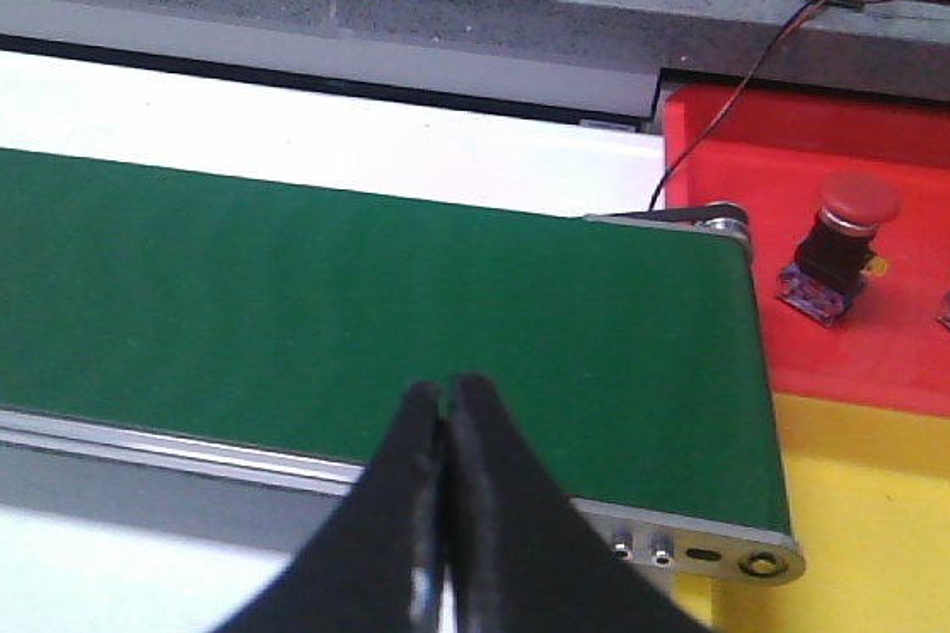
the red mushroom-cap button real width - 4 cm.
d(the red mushroom-cap button located at column 860, row 198, the red plastic tray located at column 886, row 354) - 9 cm.
